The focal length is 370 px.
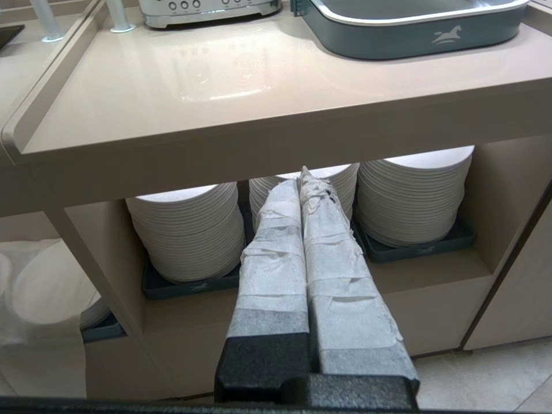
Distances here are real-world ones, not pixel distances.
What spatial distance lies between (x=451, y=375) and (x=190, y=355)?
74.1 cm

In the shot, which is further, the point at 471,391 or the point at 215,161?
the point at 471,391

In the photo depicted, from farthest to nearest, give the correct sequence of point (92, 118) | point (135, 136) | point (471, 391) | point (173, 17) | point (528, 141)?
point (471, 391), point (173, 17), point (528, 141), point (92, 118), point (135, 136)

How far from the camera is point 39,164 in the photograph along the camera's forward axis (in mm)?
464

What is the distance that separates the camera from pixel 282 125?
480 millimetres

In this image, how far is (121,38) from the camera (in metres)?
0.751

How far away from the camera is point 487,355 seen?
3.593ft

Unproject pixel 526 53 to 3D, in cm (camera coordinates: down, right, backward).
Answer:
(-23.2, 37.8, -55.8)

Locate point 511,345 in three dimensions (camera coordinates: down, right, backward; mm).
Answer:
(419, 713, -1116)

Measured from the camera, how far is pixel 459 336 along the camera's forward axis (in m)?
1.025

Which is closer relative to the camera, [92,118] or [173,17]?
[92,118]

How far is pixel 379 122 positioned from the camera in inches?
19.69

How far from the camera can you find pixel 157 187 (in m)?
0.523

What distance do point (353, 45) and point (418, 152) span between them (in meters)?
0.194

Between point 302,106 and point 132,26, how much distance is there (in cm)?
53.3

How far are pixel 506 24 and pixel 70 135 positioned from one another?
0.659 m

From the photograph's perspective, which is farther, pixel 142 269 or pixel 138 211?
pixel 142 269

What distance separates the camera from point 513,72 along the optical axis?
51.3 cm

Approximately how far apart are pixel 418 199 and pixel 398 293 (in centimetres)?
21.8

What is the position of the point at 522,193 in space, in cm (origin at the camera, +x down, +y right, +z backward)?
(-2.6, 48.0, -72.1)

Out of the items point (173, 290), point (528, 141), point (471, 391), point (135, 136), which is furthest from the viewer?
point (471, 391)

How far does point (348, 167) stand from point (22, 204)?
1.793ft

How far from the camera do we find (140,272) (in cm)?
82.8
